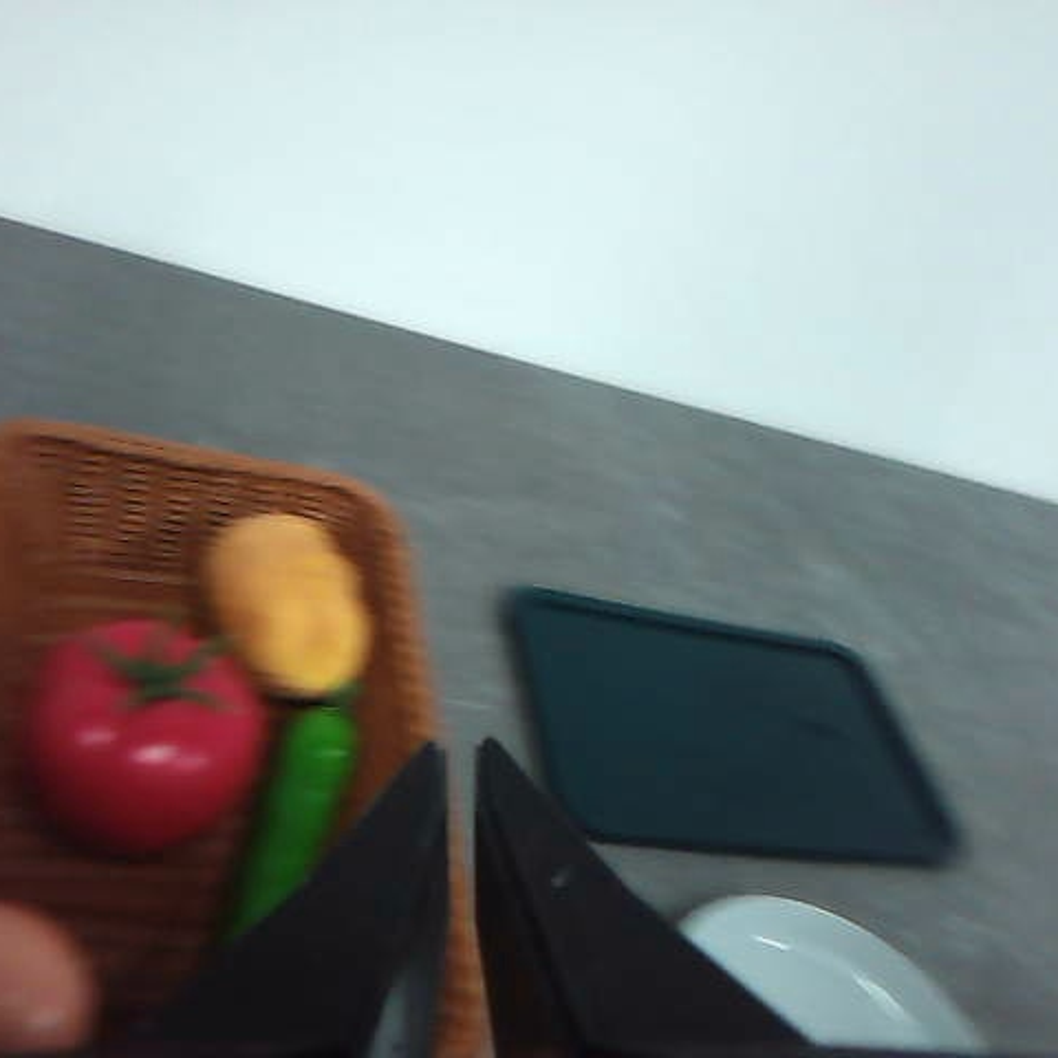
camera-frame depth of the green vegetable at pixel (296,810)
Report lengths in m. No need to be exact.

I'd say 0.38 metres.

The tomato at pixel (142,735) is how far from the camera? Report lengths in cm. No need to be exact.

Around 34 centimetres.

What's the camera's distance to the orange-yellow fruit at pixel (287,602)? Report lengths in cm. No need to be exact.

42 centimetres.

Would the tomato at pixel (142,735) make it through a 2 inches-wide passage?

No

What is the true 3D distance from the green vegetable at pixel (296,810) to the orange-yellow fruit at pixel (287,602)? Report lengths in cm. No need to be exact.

I'd say 9 centimetres.

